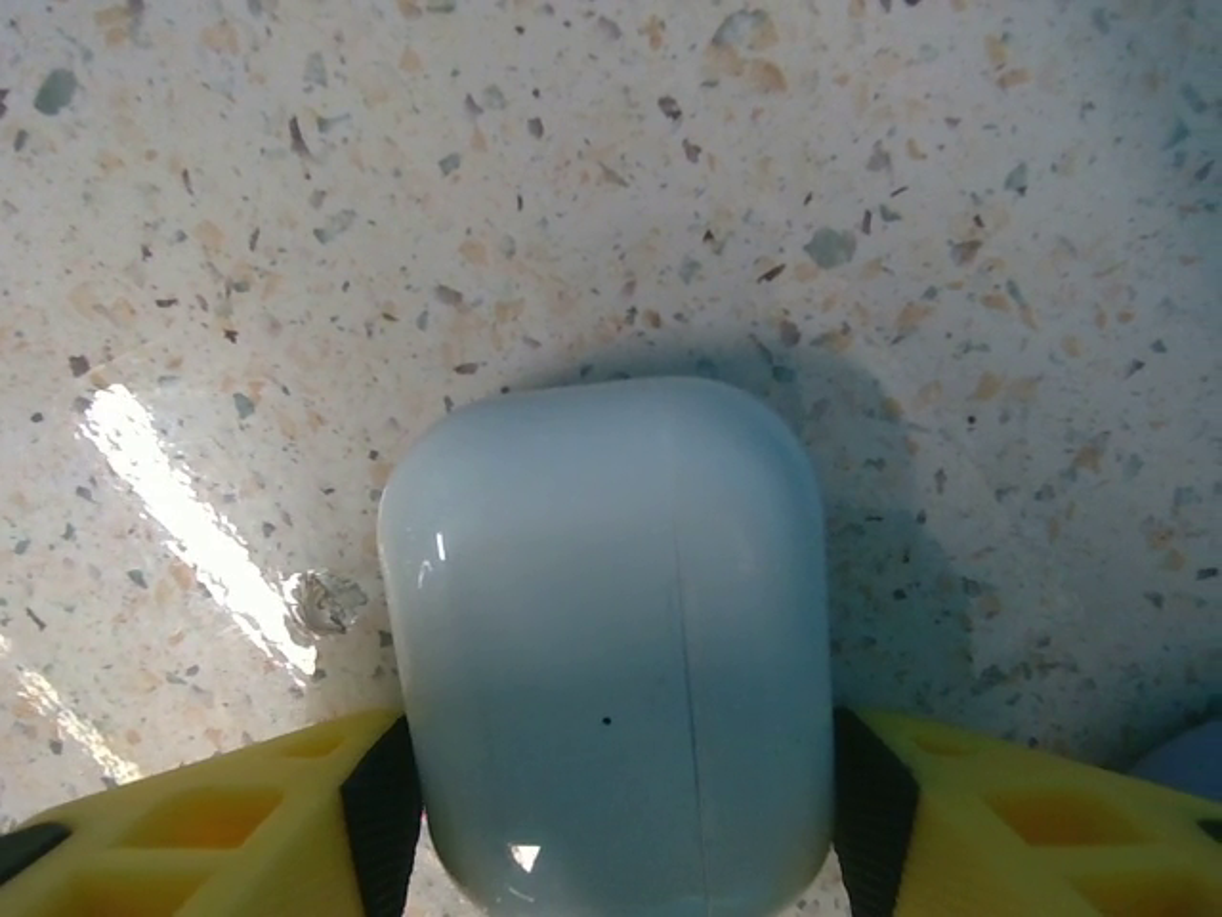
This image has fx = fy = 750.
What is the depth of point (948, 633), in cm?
8.9
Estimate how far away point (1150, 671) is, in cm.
8.8
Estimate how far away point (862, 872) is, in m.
0.082
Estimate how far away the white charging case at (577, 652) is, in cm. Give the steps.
Physical size ≈ 4.2 cm
Edge pixels: (400, 660), (826, 642)
Size in the image = sqrt((826 - 400)^2 + (660 - 642)^2) = 426 px
Depth = focal length * physical size / size in the image = 750 * 4.2 / 426 = 7.4 cm
